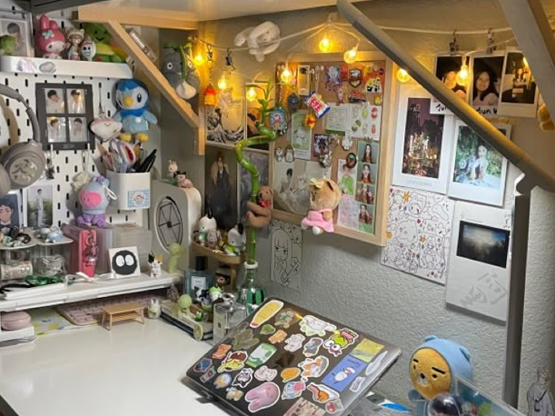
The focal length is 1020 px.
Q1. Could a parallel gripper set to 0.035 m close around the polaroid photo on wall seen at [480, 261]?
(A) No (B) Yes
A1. A

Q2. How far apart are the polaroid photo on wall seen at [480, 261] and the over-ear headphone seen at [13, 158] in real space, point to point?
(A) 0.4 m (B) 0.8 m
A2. B

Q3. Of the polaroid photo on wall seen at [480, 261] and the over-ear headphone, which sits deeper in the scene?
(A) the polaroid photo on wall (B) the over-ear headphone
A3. B

